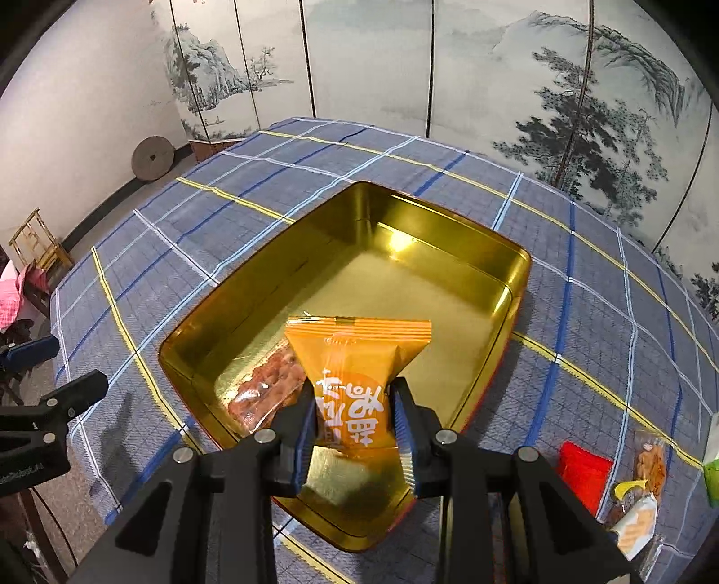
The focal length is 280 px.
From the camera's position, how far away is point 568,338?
191mm

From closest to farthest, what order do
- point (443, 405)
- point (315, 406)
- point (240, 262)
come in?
point (315, 406) < point (443, 405) < point (240, 262)

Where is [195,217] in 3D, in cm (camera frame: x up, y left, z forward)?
(12.9, 21.9, 31.9)

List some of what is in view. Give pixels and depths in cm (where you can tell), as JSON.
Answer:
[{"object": "folding screen", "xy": [405, 68]}, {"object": "orange snack packet", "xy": [355, 355], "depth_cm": 10.7}, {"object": "white-and-orange packet", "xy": [636, 526]}, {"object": "red packet", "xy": [584, 472]}]

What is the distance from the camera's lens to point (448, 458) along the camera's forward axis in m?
0.068

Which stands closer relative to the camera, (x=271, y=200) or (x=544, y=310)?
(x=544, y=310)

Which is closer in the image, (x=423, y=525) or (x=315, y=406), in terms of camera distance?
(x=315, y=406)

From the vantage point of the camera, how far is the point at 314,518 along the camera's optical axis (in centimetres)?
10.4

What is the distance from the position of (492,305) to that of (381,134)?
0.414m

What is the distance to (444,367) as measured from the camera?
0.187 meters

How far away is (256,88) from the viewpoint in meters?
1.004

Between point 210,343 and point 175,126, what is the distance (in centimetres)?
306.4

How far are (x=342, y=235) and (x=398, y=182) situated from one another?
0.137 m

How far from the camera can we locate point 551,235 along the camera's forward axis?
0.889ft

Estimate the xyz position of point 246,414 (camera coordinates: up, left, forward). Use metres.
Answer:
(-0.064, 0.066, 0.153)

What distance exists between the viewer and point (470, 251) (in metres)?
0.226

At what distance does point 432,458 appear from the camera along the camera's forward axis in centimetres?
7.1

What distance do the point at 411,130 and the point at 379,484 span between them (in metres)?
1.083
